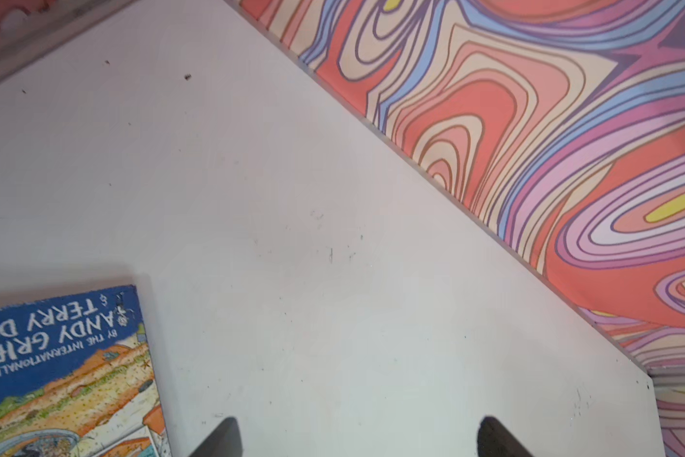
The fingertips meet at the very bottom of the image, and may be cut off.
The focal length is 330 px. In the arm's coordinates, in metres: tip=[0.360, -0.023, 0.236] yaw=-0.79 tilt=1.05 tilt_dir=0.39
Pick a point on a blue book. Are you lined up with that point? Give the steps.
Blue book: pixel (17, 409)
Going straight down, the gripper lands at: (205, 429)
Offset right in the picture ≈ -0.110 m
Offset up in the picture ≈ 0.010 m
Picture right, in the arm's axes = (cos(yaw), sin(yaw)) = (cos(-0.79), sin(-0.79)) = (0.704, -0.710)
Picture up, in the arm's axes = (-sin(yaw), cos(yaw)) = (0.710, 0.704)
Move = offset right × picture right + offset up × picture up = -0.110 × (0.704, -0.710) + 0.010 × (0.710, 0.704) = (-0.070, 0.085) m
Target = tip + move = (0.360, -0.023) + (-0.070, 0.085) = (0.290, 0.062) m
Distance to move = √((-0.070)² + 0.085²) = 0.110 m
Lined up (within 0.02 m)? 0.110 ≥ 0.02, so no
